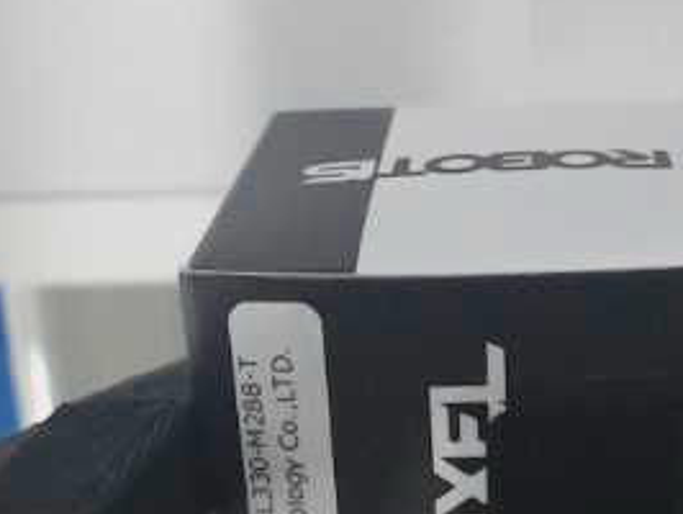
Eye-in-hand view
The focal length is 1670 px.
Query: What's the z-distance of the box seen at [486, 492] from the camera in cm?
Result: 13.4
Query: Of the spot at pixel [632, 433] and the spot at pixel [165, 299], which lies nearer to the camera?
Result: spot at pixel [632, 433]
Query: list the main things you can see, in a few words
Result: a black and white box with a label, a dark object behind it, a pale blurry background
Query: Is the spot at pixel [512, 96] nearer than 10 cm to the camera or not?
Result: no
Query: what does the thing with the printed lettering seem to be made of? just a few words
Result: cardboard, by the look of it
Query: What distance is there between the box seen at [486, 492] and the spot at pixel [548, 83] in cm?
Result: 14.2
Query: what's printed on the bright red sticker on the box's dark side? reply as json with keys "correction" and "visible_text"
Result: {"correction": "the sticker is white or light grey, not red", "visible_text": "part of it reads L330-M288-T and ology Co.,LTD."}
